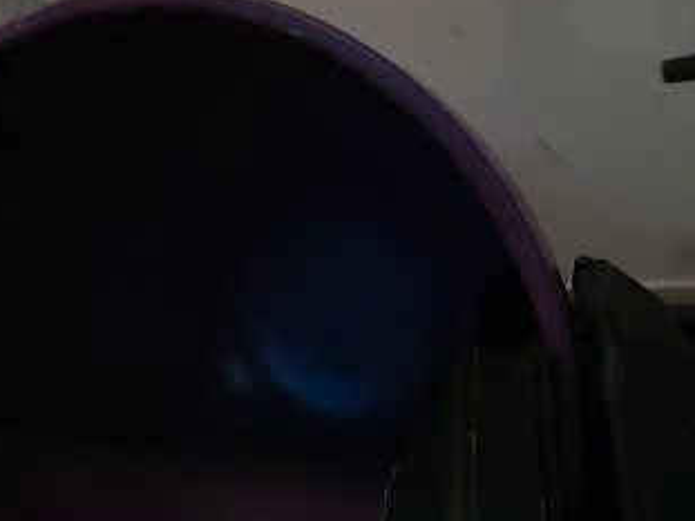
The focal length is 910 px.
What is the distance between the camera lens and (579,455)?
8.0 cm

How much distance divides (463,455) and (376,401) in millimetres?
78

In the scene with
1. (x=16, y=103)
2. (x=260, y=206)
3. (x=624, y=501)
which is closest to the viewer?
(x=624, y=501)

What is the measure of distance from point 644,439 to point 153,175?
0.081 m

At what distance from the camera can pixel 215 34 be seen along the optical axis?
0.310 ft

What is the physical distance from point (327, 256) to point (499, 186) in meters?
0.062

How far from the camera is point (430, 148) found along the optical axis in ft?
0.365

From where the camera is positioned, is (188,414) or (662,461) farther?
(188,414)

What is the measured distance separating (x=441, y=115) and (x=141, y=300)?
0.079 metres

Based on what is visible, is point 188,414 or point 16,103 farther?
point 188,414

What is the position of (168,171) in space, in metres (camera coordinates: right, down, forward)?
(-0.025, -0.013, 0.131)

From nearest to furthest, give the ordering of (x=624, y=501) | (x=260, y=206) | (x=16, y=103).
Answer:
(x=624, y=501) < (x=16, y=103) < (x=260, y=206)

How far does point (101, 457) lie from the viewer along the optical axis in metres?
0.143

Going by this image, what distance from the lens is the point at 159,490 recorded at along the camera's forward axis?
145 mm

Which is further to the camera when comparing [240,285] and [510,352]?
[240,285]

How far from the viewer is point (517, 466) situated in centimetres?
7.2

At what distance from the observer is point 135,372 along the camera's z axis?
0.151 meters

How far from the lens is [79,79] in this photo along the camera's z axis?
0.101 meters

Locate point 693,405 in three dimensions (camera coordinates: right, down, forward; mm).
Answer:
(30, 13, 77)

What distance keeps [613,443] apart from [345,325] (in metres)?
0.079

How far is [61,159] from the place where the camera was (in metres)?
0.116

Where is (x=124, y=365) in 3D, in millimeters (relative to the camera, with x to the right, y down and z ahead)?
(-35, 16, 150)
